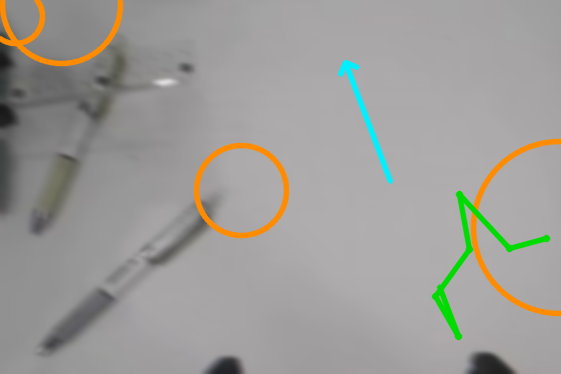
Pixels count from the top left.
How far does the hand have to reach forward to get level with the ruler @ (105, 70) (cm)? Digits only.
32.0
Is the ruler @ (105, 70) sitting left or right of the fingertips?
left
